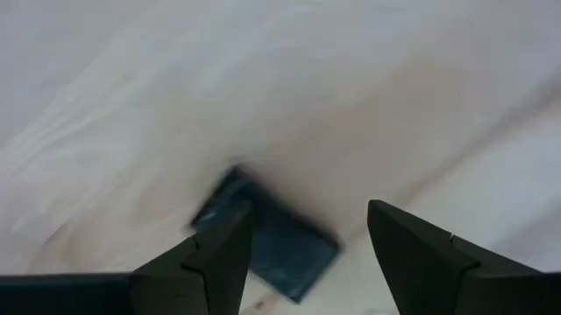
the point at <162, 21> distance from lens: 12.5 cm
straight-line distance the point at <207, 248> to the point at <162, 21>: 10.7 cm
the point at <207, 248> depth from viewpoint: 6.9 cm
